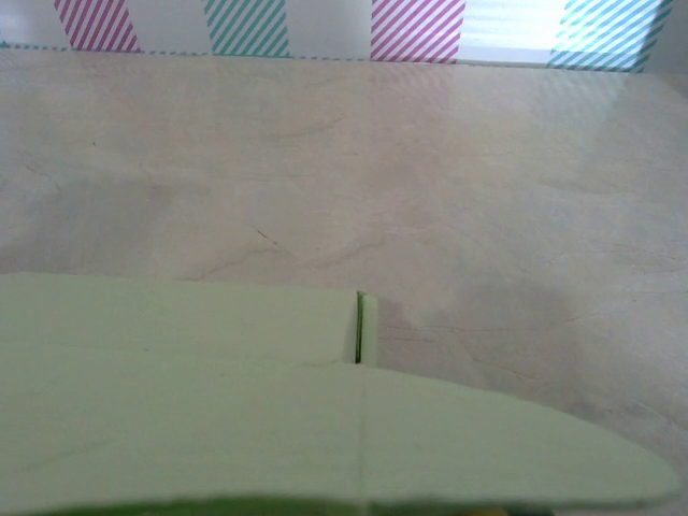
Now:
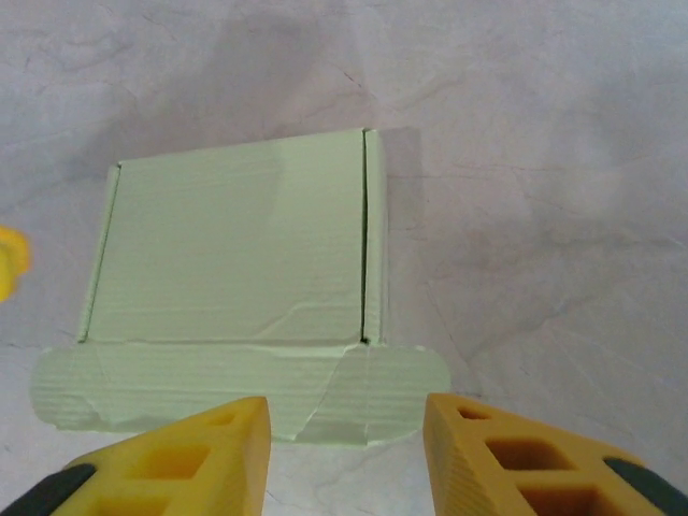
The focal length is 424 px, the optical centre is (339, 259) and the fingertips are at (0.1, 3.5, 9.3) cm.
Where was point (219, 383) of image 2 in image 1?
out of view
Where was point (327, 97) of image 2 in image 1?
[237, 252]
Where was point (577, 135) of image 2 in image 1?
[509, 298]
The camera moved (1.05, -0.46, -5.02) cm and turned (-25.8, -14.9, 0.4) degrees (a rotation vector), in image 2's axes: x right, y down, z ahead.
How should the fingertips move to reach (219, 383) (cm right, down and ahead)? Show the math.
Match in image 1: out of view, so can't triangulate
Estimated depth ≈ 18.1 cm
Right of the camera = (x - centre x) · depth / focal length = (219 - 339) · 18.1 / 424 = -5.1 cm
Down from the camera = (y - centre y) · depth / focal length = (383 - 259) · 18.1 / 424 = 5.3 cm
Offset = (right, down, depth) - fingertips = (-5.1, 5.3, 18.1) - (0.1, 3.5, 9.3) = (-5.2, 1.8, 8.8) cm
Between the fingers? no
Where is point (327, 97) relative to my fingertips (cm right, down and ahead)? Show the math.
Match in image 1: (237, 252)
Lens distortion: small
Without the rotation = (237, 252) rotated by (25.8, 14.9, -0.4) degrees = (345, 48)
Disparity in y = 48 - 97 = -49 px
Pixels from centre = 48 - 259 = -211 px
Depth = (focal length · move down - pixels from centre · move ahead) / disparity = (424 · (-0.46) - (-211) · (-5.02)) / (-49) = (-195.04 - 1059.22) / (-49) = -1254.26 / (-49) = 25.6 cm
Right of the camera = (x - centre x) · depth / focal length = (327 - 339) · 25.6 / 424 = -0.7 cm
Down from the camera = (y - centre y) · depth / focal length = (97 - 259) · 25.6 / 424 = -9.8 cm
Offset = (right, down, depth) - fingertips = (-0.7, -9.8, 25.6) - (0.1, 3.5, 9.3) = (-0.8, -13.3, 16.3) cm
Between the fingers? no
